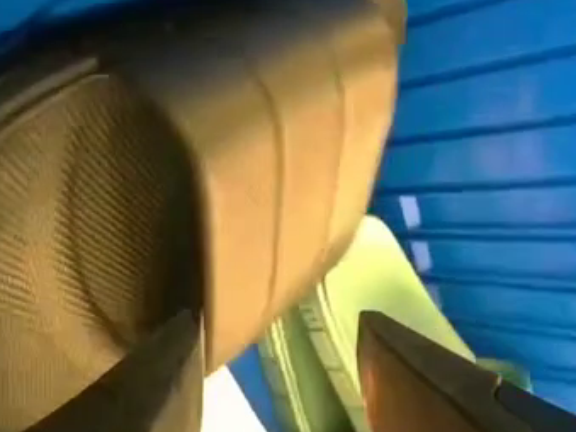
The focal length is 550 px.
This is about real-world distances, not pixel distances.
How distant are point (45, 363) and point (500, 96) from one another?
0.253m

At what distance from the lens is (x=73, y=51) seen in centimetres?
11.6

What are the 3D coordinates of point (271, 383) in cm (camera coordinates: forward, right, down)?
(33.3, -1.1, 10.2)

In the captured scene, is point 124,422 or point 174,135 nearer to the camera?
point 124,422

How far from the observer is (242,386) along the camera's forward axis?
31.7cm

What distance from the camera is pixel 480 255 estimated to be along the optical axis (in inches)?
13.43

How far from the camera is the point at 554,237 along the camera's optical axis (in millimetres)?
309

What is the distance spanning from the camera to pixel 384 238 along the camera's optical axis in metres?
0.346

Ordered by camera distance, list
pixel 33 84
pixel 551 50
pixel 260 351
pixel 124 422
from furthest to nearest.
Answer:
pixel 260 351 → pixel 551 50 → pixel 33 84 → pixel 124 422

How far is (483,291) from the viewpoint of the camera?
0.351 meters

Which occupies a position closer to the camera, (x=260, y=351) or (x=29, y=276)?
(x=29, y=276)

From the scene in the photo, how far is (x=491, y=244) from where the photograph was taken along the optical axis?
1.093 feet

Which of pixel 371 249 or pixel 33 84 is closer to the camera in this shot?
pixel 33 84

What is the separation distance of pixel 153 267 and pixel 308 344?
216 mm

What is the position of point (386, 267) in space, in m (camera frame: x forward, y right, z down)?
(0.344, 0.059, 0.032)

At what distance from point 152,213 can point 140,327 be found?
0.028 meters

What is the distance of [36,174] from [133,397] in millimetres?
64

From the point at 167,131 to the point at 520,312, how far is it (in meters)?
0.292

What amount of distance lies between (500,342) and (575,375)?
4.4 cm

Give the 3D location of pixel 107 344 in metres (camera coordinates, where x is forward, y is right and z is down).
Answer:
(0.128, -0.043, 0.031)

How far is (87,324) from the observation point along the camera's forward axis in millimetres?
125

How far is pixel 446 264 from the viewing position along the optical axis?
1.180 feet

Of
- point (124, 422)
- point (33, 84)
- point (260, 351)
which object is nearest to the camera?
point (124, 422)
